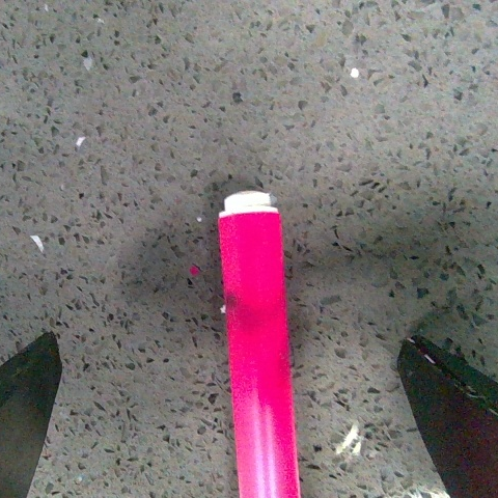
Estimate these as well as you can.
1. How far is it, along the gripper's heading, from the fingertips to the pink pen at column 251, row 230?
14 millimeters
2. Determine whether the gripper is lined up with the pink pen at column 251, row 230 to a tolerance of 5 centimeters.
yes
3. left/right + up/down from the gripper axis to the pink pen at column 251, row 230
7 millimeters right, then 25 millimeters up
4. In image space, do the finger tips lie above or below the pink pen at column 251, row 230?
below
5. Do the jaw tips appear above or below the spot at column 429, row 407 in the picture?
above
